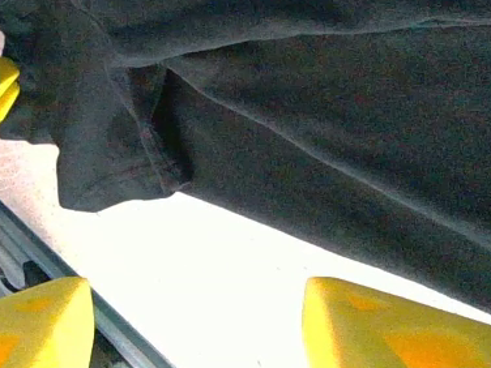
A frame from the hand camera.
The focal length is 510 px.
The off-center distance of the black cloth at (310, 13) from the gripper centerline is 1.9 inches right.
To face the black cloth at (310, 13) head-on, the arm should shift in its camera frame up.
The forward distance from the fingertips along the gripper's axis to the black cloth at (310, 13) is 5.7 inches.
